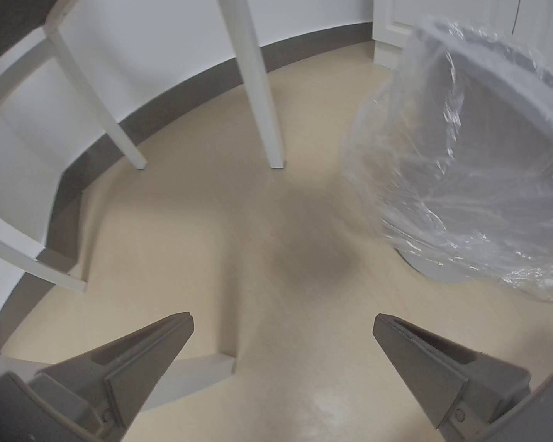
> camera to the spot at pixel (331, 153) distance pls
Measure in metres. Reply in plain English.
The spot at pixel (331, 153) sits about 0.356 m away.
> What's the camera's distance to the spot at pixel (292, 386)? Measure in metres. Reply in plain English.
It's roughly 0.197 m from the lens.
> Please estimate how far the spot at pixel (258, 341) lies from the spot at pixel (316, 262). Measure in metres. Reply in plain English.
About 0.129 m, straight-line.
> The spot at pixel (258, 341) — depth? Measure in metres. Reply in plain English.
Roughly 0.231 m.
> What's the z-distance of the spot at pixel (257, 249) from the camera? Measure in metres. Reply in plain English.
About 0.292 m.
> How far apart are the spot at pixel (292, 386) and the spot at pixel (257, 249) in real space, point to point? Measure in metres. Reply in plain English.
Looks like 0.189 m.
